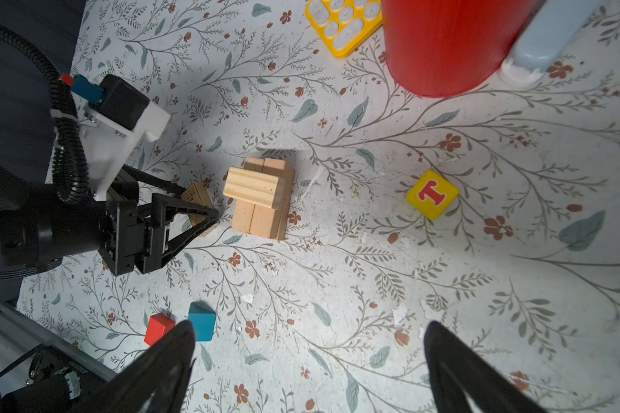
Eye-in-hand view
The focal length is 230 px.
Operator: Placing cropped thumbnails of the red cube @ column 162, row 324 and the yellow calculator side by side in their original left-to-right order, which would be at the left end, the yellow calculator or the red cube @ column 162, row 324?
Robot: The red cube
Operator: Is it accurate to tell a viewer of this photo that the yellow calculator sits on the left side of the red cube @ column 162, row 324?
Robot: No
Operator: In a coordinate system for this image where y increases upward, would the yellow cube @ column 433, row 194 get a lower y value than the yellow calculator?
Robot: Yes
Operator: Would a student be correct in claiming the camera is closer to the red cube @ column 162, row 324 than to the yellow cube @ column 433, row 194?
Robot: No
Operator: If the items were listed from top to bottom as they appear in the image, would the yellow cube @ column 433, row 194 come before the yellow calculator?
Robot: No
